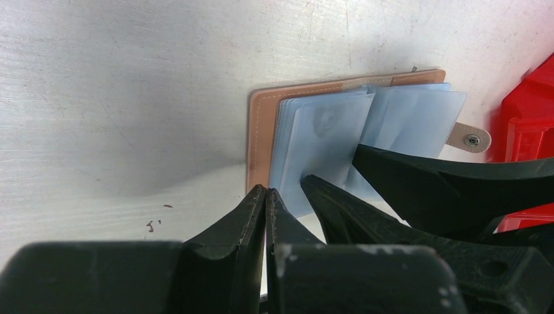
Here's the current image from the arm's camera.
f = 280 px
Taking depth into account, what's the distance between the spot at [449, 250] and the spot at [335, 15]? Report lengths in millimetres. Somewhere around 121mm.
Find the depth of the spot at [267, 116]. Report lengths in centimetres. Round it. 16cm, roughly.
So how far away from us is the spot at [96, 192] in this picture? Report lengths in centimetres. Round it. It's roughly 14cm from the lens.
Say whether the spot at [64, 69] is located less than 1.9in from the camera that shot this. no
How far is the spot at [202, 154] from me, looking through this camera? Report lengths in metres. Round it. Looks like 0.15m.
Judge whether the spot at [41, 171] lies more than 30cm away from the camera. no
